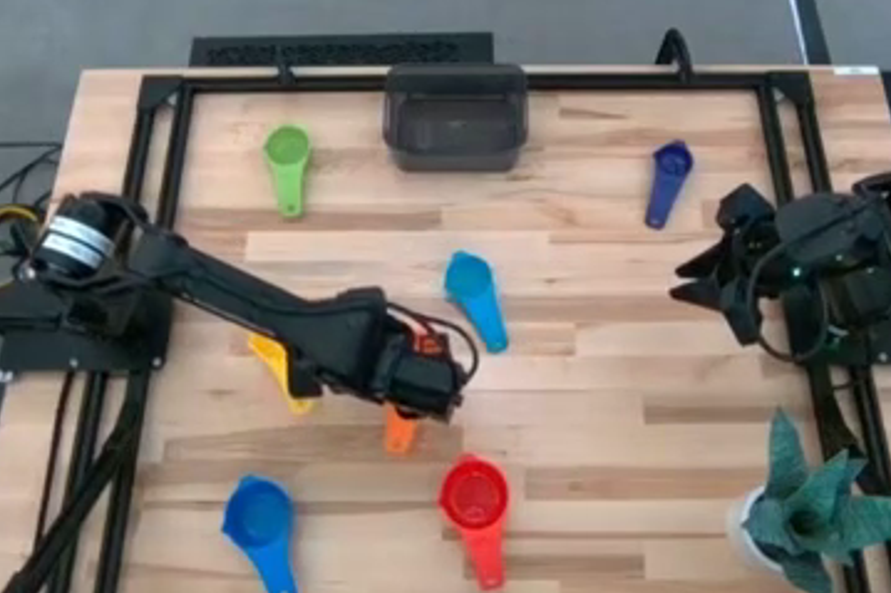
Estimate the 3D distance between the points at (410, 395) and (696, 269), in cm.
33.5
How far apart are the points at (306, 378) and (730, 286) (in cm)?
46.4
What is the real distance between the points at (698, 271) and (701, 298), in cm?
5.7
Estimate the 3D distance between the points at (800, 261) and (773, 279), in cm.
3.3
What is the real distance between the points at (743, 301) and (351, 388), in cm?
36.5
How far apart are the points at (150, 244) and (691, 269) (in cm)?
54.5
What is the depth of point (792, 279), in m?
0.76
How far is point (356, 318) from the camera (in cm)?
72.0
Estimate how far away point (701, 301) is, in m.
0.81
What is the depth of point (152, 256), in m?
0.65
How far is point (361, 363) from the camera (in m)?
0.71
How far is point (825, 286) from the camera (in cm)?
93.1
